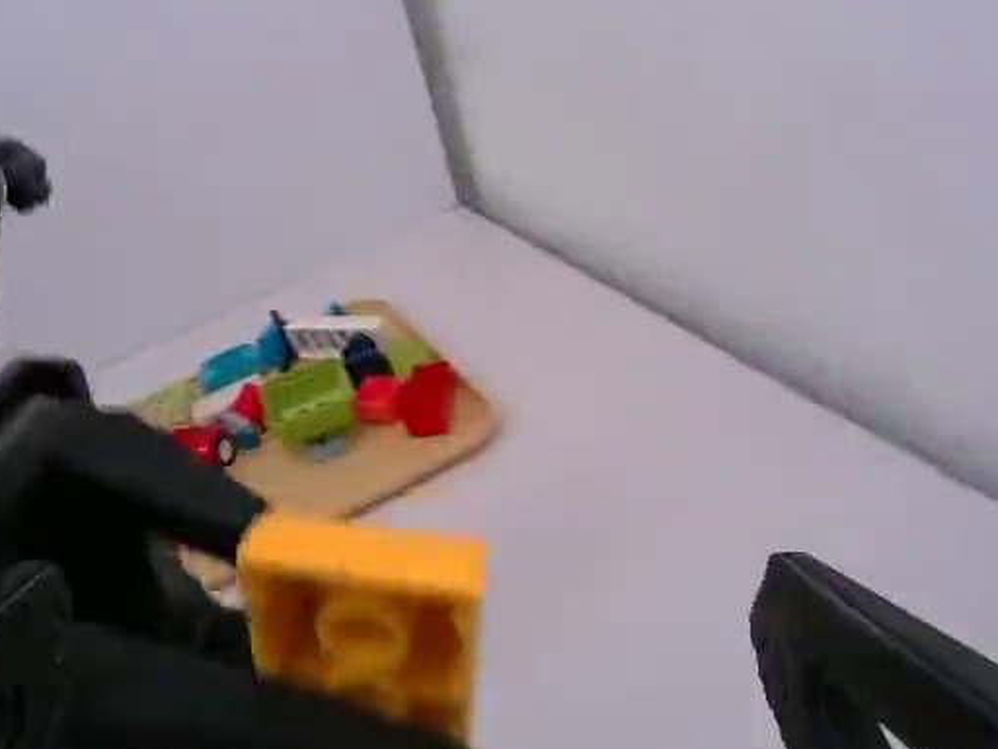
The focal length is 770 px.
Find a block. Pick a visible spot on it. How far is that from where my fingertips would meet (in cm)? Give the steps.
Where the fingertips would meet: pixel (415, 599), depth ≈ 9.5 cm
Block: pixel (365, 625), depth ≈ 10.6 cm
Ahead = object depth − fingertip depth = 10.6 − 9.5 = 1.1 cm
Right of the fingertips ≈ -0.7 cm
Down from the fingertips ≈ 0.8 cm
Distance = √(ahead² + right² + down²) = √(1.1² + (-0.7)² + 0.8²) = 1.5 cm
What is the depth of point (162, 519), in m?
0.138
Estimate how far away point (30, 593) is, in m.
0.086
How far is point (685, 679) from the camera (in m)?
0.370
